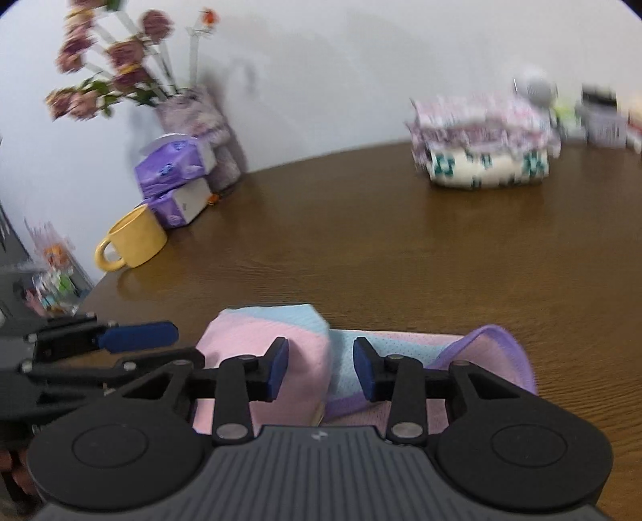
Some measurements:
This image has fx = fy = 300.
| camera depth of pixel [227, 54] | 49.0 cm |
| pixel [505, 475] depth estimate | 3.8 cm |
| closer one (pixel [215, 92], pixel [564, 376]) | pixel [564, 376] |
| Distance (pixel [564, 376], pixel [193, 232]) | 51.8 cm |
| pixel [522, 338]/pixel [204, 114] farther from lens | pixel [204, 114] |
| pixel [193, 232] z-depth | 47.4 cm |
